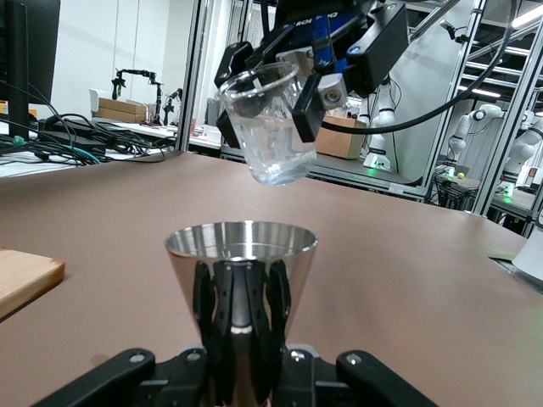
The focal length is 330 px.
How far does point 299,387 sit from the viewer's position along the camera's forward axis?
95mm

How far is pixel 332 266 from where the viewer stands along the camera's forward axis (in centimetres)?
47.4

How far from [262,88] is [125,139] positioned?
38.47 inches

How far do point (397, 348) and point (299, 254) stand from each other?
26.5 cm

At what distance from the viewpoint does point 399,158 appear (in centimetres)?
242.8

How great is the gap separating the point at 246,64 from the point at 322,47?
7.2 cm

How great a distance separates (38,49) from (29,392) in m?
1.01

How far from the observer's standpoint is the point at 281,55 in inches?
10.70

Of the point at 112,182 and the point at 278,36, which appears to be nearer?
the point at 278,36

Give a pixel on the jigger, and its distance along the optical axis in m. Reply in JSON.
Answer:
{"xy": [242, 279], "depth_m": 0.092}

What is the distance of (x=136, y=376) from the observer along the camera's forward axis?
0.10m

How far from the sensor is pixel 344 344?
0.30 m

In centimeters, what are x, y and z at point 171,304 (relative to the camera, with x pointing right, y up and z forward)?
(-9.6, -9.2, 30.8)

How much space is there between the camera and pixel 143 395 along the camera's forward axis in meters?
0.10

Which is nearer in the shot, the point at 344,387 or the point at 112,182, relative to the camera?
the point at 344,387

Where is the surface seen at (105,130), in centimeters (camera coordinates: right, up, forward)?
(-54.4, 24.9, 105.4)

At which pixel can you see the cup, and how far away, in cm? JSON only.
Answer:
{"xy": [266, 124], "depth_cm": 23.5}

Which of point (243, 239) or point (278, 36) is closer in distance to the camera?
point (243, 239)

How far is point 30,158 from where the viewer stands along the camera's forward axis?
0.74 meters
